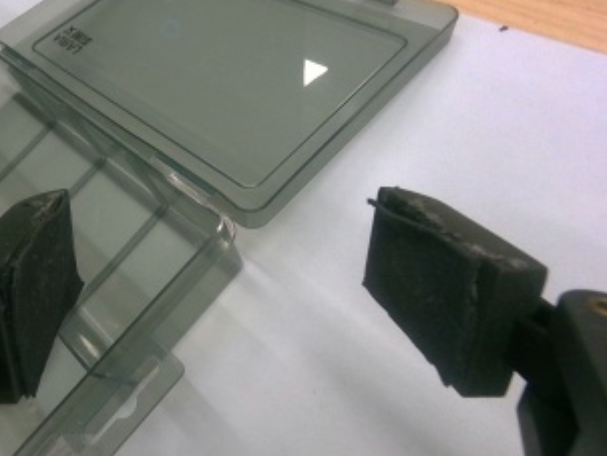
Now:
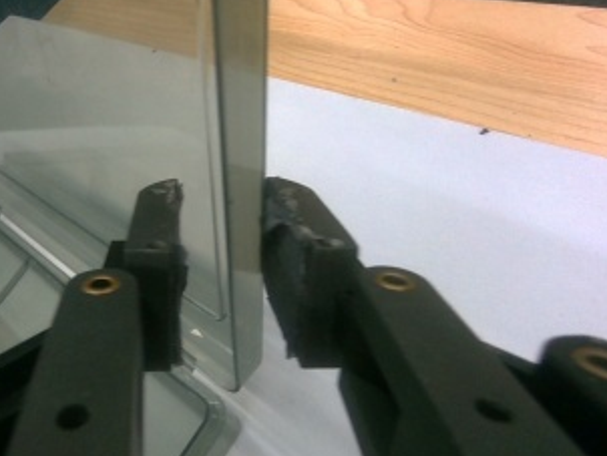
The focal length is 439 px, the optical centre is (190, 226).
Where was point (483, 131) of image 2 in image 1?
[502, 28]
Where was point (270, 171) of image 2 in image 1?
hidden
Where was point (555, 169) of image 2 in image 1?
[568, 63]
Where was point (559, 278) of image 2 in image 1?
[551, 155]
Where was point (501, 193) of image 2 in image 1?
[512, 82]
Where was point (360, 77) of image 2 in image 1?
out of view
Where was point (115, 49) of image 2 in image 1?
out of view
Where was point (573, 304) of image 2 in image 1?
[559, 176]
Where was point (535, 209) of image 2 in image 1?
[541, 97]
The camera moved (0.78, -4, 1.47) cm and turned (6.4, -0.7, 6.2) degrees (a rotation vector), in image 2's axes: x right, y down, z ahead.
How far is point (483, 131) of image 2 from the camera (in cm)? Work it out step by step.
Match in image 1: (502, 28)
Lens distortion: small
Without the rotation = (502, 28) rotated by (-6.4, 0.7, -6.2) degrees = (476, 52)
Disparity in y = 52 - 131 = -79 px
Pixels from centre = 52 - 226 = -174 px
Depth = (focal length · move down - pixels from centre · move ahead) / disparity = (439 · (-4) - (-174) · 1.47) / (-79) = (-1756 - (-255.78)) / (-79) = -1500.22 / (-79) = 19.0 cm
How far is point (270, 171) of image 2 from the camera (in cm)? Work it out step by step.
Match in image 1: hidden, so can't triangulate
Depth ≈ 21.1 cm
